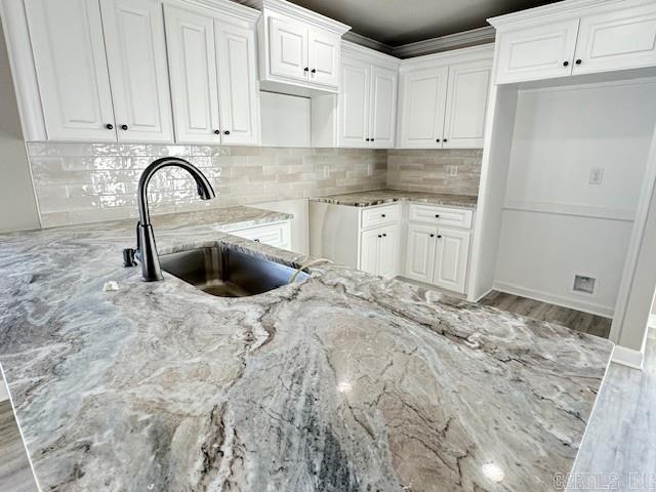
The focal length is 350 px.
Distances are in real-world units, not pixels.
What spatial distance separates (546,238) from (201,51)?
3.24 m

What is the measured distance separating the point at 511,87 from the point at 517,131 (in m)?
0.47

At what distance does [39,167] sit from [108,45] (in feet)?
2.57

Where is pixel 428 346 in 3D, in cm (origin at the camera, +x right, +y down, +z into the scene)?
(21, 21, 73)

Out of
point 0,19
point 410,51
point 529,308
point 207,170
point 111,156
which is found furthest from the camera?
point 410,51

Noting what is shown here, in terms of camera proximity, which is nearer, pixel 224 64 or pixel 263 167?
pixel 224 64

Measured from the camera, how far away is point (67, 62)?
1748mm

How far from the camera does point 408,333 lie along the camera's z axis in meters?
0.79

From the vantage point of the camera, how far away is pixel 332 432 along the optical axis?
50cm

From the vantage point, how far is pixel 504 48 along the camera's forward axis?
2662mm

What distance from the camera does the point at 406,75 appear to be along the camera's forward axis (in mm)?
3541

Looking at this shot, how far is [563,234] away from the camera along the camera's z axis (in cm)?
313

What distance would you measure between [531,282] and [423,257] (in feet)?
3.47

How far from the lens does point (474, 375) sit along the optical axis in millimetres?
640

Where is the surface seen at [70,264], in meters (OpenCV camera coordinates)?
(-0.95, 0.07, 1.28)

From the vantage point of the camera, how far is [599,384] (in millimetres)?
619

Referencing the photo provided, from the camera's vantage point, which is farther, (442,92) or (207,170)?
(442,92)

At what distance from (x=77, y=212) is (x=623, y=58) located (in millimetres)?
3563

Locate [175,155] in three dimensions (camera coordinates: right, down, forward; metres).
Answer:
(-1.07, -0.64, 2.44)

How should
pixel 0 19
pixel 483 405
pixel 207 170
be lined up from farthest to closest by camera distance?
pixel 207 170 > pixel 0 19 > pixel 483 405

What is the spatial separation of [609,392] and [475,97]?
8.11 feet

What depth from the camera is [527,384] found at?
620mm

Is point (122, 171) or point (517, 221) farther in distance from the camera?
point (517, 221)
